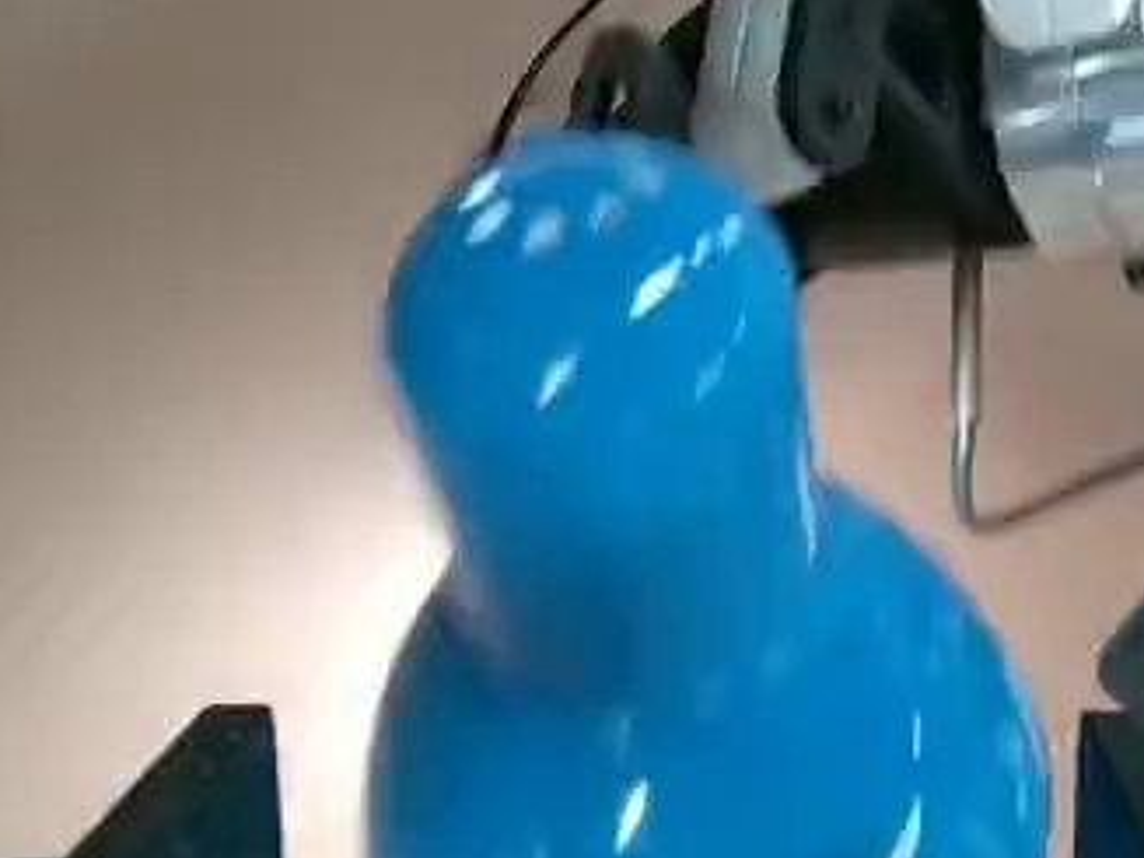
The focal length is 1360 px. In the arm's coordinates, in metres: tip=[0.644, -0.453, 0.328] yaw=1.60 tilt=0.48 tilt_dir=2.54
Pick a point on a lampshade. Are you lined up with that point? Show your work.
Lampshade: pixel (683, 660)
Going straight down, the gripper lands at: (686, 728)
Offset right in the picture ≈ -0.002 m
Offset up in the picture ≈ 0.008 m
Picture right, in the arm's axes = (cos(yaw), sin(yaw)) = (cos(1.60), sin(1.60)) = (-0.029, 1.000)
Picture up, in the arm's axes = (-sin(yaw), cos(yaw)) = (-1.000, -0.029)
Move = offset right × picture right + offset up × picture up = -0.002 × (-0.029, 1.000) + 0.008 × (-1.000, -0.029) = (-0.008, -0.002) m
Target = tip + move = (0.644, -0.453) + (-0.008, -0.002) = (0.636, -0.455) m
Length of the move = √((-0.008)² + (-0.002)²) = 0.008 m
Lined up (within 0.02 m)? 0.008 < 0.02, so yes
